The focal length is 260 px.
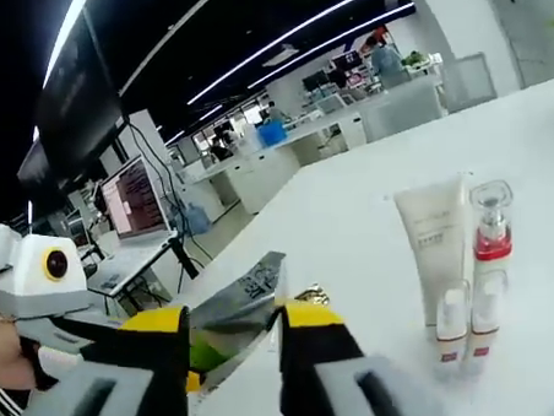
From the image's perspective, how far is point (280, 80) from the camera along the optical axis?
464.4 centimetres

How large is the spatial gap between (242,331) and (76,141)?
0.727m

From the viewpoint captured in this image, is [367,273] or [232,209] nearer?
[367,273]

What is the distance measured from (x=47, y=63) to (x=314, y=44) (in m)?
4.621

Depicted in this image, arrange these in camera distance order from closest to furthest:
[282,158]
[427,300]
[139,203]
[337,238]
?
[427,300] < [337,238] < [139,203] < [282,158]

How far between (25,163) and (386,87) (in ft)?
13.843

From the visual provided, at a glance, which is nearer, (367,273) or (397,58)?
(367,273)

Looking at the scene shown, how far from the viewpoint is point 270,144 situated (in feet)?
9.709

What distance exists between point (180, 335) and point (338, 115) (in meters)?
2.747

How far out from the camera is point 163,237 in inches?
25.84

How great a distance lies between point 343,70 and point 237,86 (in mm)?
2076

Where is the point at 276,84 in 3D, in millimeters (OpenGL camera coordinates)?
(54, 2421, -4670)

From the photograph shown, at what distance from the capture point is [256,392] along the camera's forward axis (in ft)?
0.881

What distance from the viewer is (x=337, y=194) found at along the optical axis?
2.483 feet

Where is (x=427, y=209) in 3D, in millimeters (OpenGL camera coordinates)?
(117, -3, -176)

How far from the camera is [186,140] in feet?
14.528

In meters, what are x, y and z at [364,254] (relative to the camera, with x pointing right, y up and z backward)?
(0.160, -0.085, -0.444)

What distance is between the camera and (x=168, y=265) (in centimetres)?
204.7

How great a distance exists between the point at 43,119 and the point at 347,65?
479.7 centimetres

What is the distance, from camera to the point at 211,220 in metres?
3.681

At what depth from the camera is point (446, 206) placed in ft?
0.547

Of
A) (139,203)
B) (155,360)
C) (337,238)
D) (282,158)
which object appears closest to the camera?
(155,360)

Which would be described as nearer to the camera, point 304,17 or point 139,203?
point 139,203
